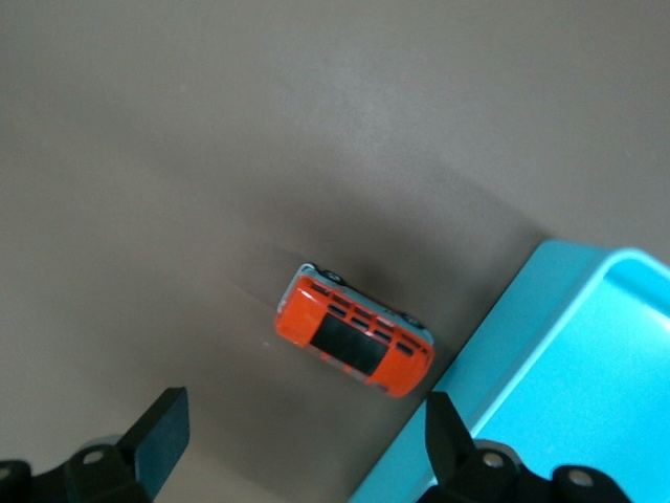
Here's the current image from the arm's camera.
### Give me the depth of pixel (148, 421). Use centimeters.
12.4 centimeters

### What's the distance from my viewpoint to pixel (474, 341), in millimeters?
313 millimeters

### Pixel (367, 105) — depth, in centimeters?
30.0 centimeters

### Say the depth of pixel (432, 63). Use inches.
11.5 inches

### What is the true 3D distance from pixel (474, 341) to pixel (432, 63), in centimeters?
21.0 centimeters

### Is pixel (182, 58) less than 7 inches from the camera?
no

